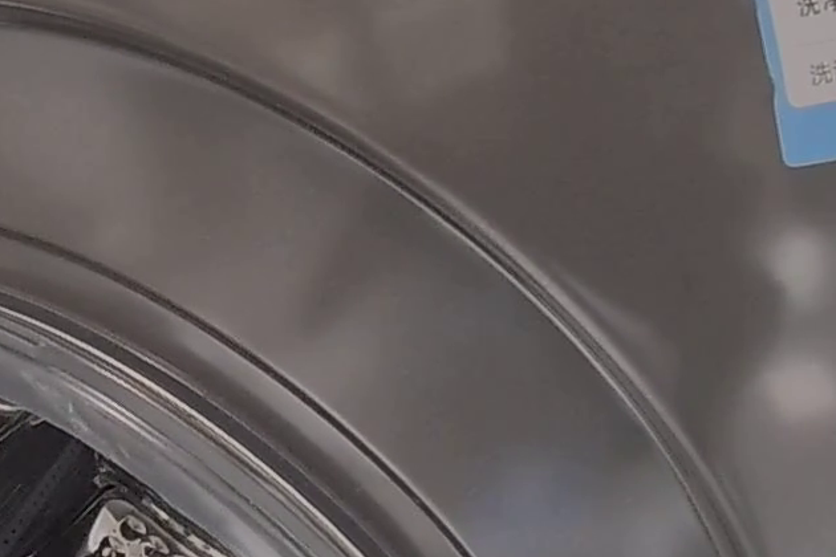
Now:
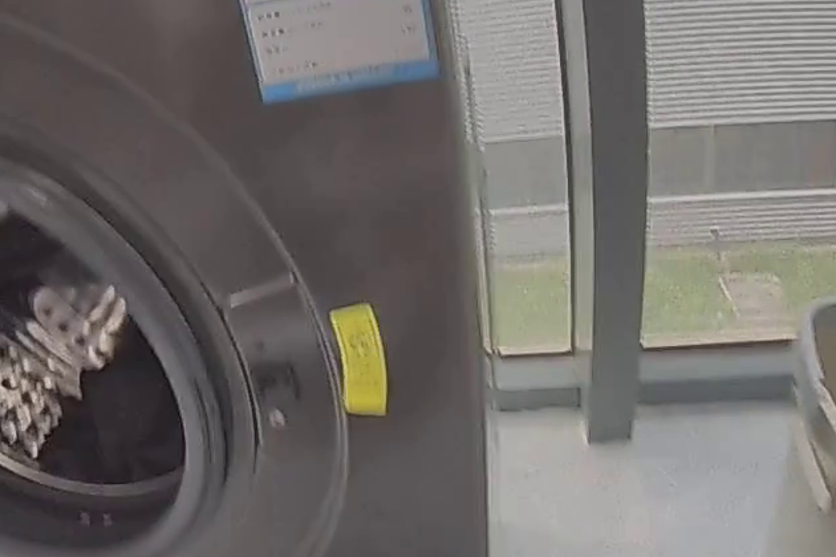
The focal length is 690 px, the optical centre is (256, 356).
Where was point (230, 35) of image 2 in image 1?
out of view
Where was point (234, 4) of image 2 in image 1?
out of view
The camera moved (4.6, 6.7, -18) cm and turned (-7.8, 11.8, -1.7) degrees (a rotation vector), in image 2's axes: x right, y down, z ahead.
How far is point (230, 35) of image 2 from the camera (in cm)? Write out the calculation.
In image 1: out of view, so can't triangulate
Estimated depth ≈ 24.7 cm
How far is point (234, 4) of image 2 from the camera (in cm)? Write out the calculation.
In image 1: out of view, so can't triangulate
Estimated depth ≈ 24.0 cm
